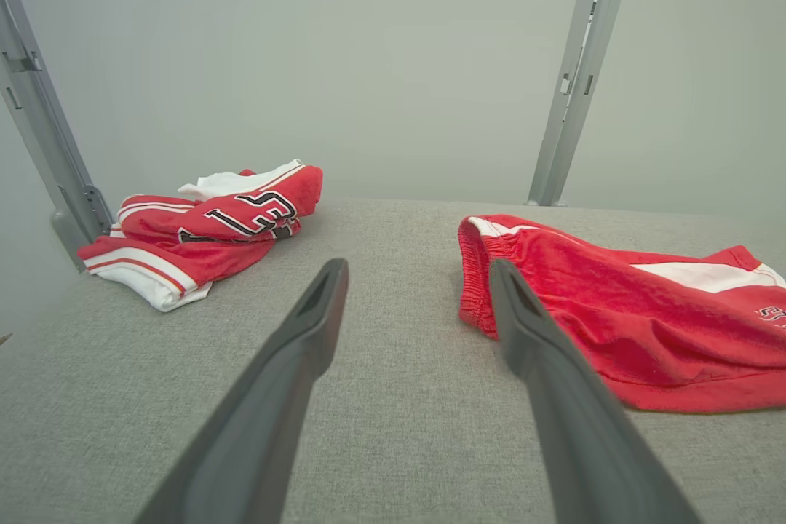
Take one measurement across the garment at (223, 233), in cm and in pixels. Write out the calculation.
True span ~ 22.6 cm
Endpoints: (87, 269), (313, 211)
Apparent span = sqrt((313 - 87)**2 + (269 - 211)**2) = 233 px
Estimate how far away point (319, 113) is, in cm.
68.6
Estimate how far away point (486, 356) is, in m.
0.25
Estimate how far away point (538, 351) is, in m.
0.08
